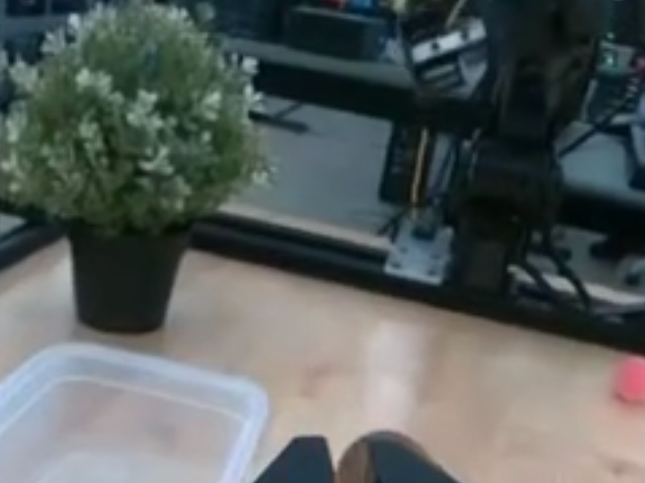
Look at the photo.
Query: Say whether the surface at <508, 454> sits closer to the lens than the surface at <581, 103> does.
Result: yes
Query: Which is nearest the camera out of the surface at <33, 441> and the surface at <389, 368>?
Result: the surface at <33, 441>
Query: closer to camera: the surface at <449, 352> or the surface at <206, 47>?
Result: the surface at <206, 47>
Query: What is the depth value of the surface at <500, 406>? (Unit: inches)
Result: roughly 23.5 inches
